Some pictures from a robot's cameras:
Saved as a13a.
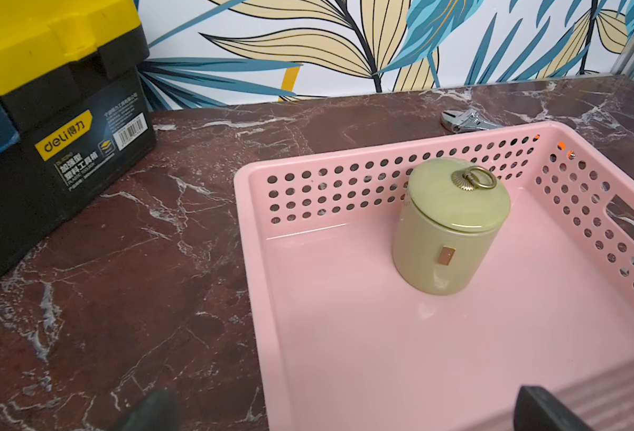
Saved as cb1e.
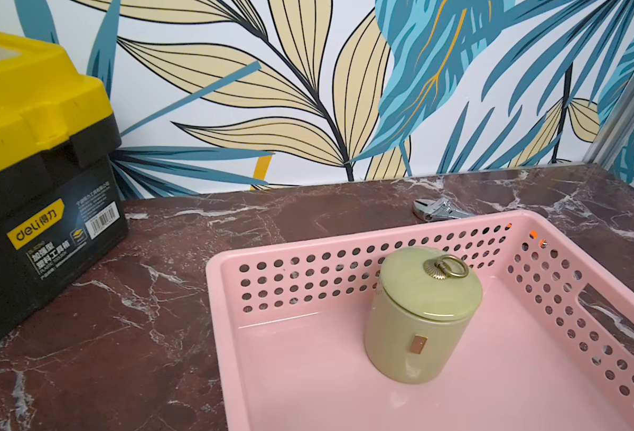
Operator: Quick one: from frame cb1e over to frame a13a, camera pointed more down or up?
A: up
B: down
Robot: B
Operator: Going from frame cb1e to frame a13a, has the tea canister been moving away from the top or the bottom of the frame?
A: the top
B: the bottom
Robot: B
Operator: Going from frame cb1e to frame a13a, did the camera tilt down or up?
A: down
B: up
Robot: A
